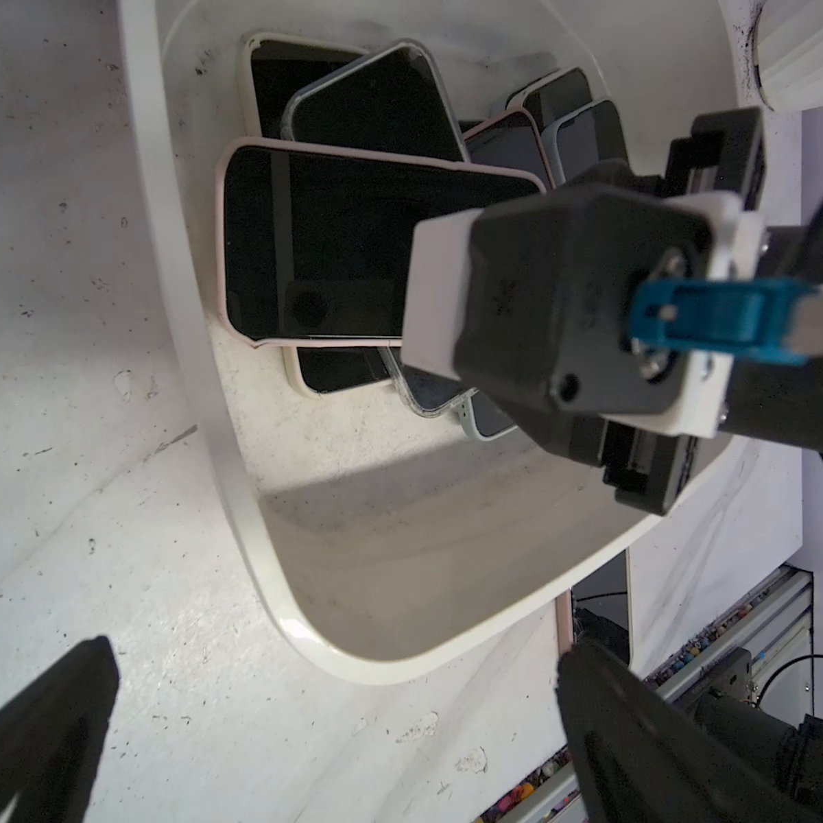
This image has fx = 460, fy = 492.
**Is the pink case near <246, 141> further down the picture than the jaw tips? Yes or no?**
No.

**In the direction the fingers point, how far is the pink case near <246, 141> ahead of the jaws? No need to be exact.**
Looks like 6 inches.

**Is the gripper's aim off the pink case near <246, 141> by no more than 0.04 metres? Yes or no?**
no

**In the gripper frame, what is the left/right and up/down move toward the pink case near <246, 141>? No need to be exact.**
Move 1 inch left and 4 inches up.

